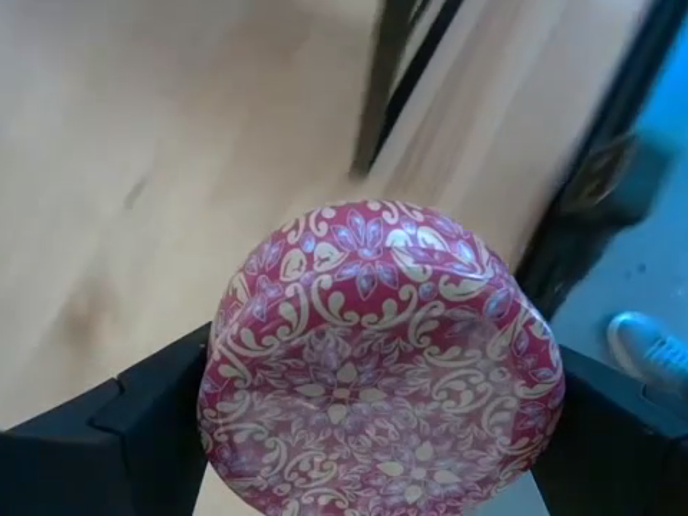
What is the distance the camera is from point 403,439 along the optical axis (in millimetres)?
74

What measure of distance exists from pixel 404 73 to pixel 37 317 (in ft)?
0.920

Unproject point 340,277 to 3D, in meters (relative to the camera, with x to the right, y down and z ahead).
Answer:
(-0.001, 0.003, 0.064)

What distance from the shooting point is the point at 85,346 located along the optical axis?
0.901ft

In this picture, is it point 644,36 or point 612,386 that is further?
point 644,36

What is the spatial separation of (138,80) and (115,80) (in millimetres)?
15

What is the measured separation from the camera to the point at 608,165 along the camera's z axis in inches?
10.47

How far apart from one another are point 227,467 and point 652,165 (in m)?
0.267

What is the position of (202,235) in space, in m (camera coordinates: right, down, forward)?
(-0.089, -0.014, 0.288)

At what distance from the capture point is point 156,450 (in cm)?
6.7

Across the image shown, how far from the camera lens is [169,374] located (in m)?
0.075

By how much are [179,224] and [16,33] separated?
17.2cm

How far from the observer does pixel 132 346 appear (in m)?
0.277

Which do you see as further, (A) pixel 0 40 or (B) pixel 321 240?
(A) pixel 0 40

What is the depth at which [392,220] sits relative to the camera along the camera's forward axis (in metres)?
0.076

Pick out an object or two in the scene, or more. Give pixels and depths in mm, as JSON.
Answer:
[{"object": "round pink patterned holder", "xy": [379, 357], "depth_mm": 69}]

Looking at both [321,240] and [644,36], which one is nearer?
[321,240]

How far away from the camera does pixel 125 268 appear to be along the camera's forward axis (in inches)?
11.10
